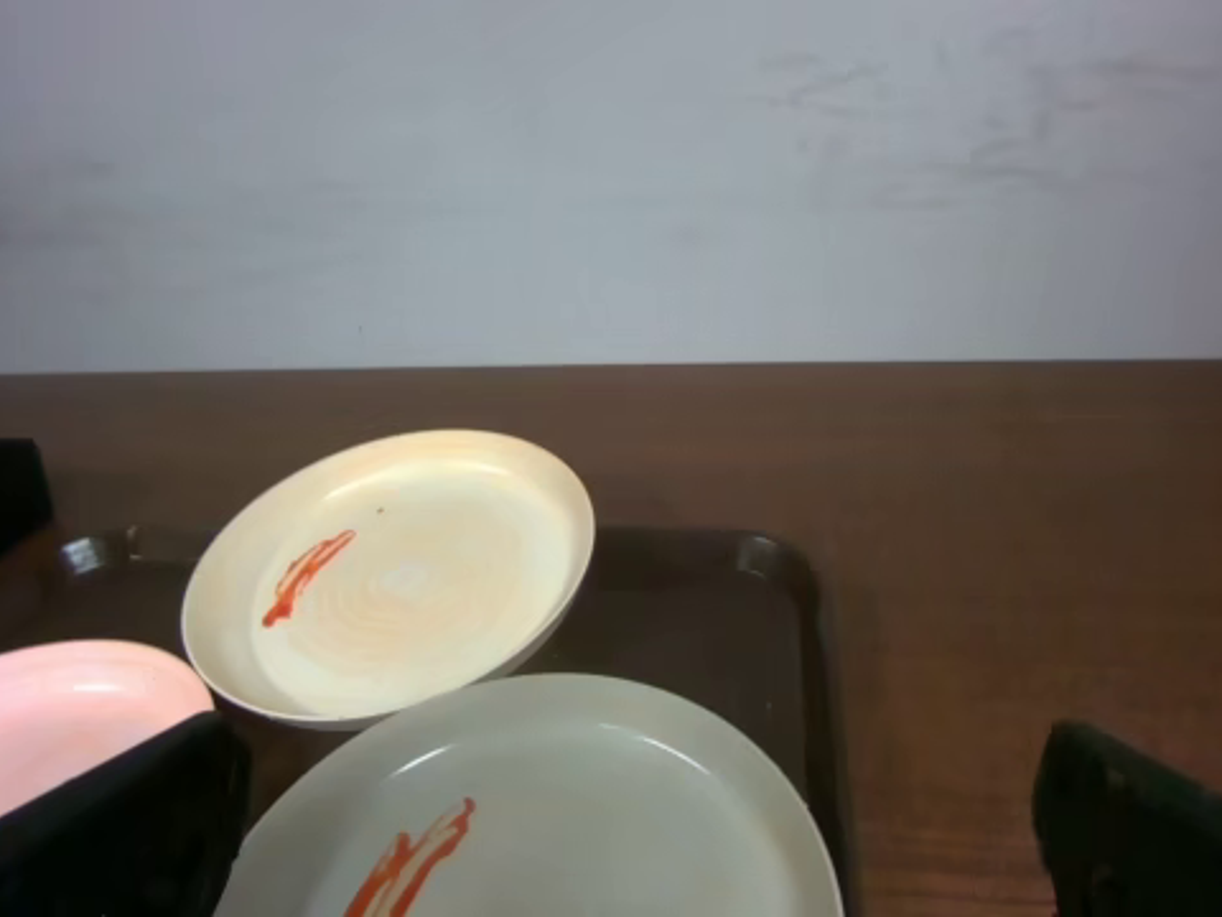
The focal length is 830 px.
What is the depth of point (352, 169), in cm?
60.0
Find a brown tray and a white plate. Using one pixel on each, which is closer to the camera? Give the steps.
Brown tray: at (698, 620), depth: about 37.3 cm
White plate: at (579, 801), depth: about 29.0 cm
Comparison: 29.0 < 37.3
Closer to the camera: white plate
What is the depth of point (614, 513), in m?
0.458
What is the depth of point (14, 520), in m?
0.470
